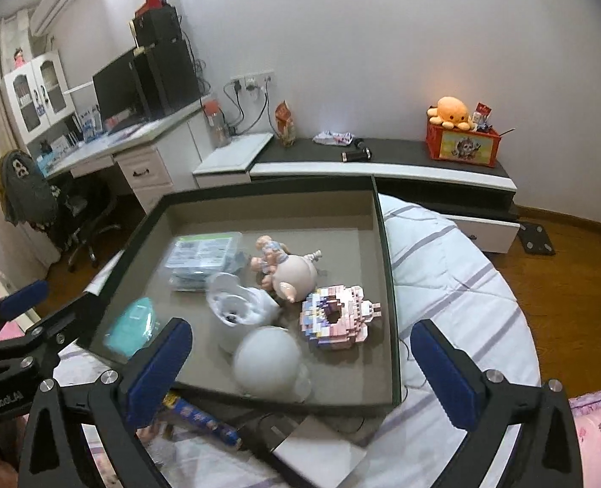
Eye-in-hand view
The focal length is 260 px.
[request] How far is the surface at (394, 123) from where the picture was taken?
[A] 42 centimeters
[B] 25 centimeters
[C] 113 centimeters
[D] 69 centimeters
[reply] [C]
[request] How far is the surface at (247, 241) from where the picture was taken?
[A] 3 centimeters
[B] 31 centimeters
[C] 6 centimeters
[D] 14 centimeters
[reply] [B]
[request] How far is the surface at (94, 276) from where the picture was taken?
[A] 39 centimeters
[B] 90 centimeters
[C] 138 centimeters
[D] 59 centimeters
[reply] [C]
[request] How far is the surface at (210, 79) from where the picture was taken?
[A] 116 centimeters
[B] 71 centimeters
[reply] [A]
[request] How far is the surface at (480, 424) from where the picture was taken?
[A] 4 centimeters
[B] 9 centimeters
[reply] [A]
